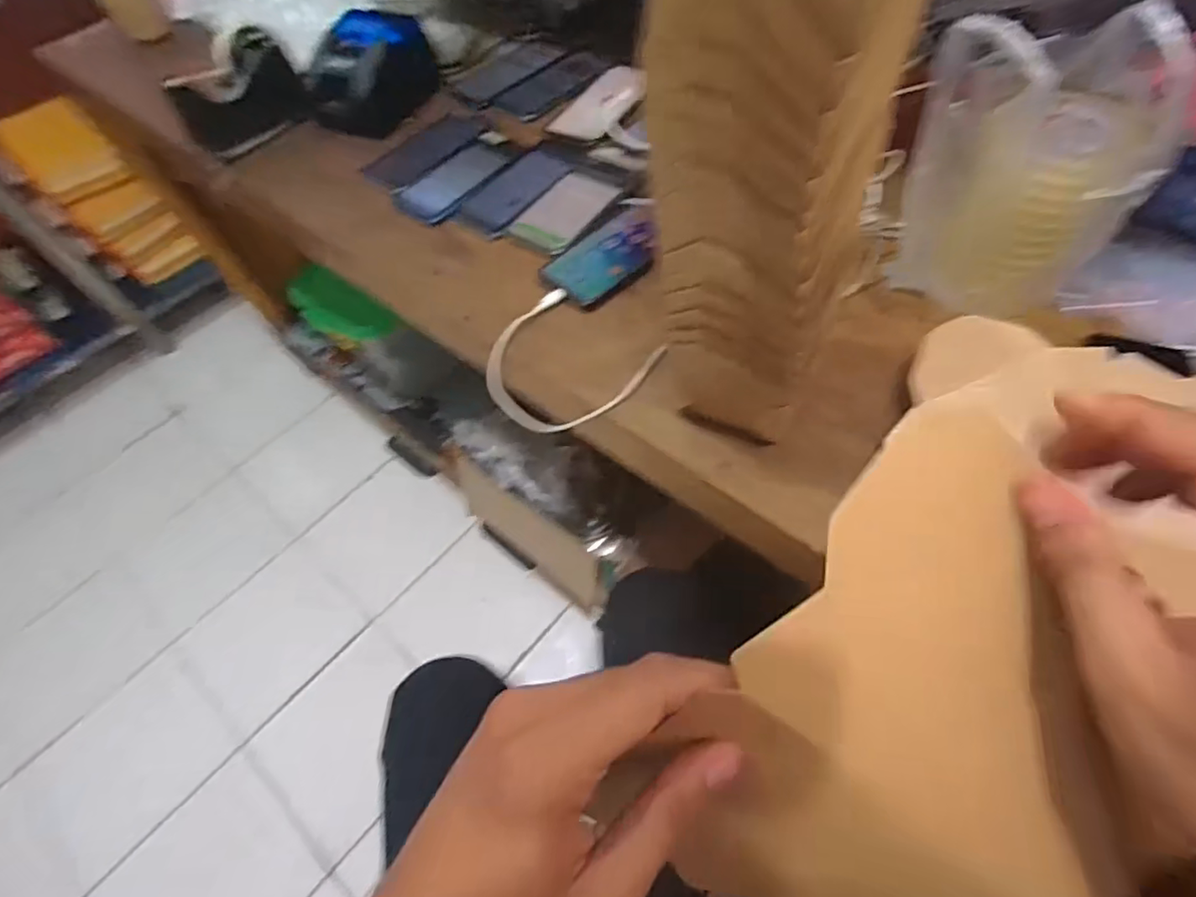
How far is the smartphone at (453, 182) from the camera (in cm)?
68.5
